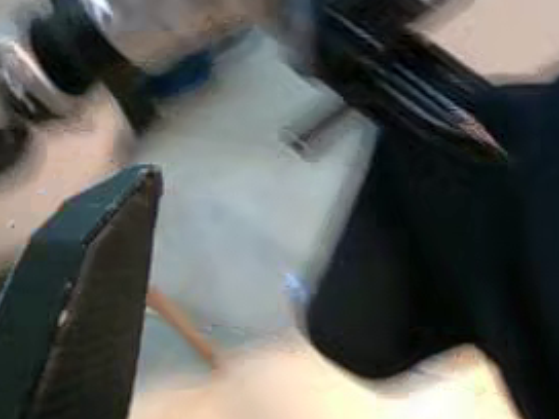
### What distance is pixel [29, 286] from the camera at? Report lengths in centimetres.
8.5 cm

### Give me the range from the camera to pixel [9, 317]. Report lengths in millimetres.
83 mm

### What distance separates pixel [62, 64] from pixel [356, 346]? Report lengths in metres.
0.207 m

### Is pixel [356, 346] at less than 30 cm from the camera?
No

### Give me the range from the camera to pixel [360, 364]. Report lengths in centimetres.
43.9 cm

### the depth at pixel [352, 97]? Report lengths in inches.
13.7 in

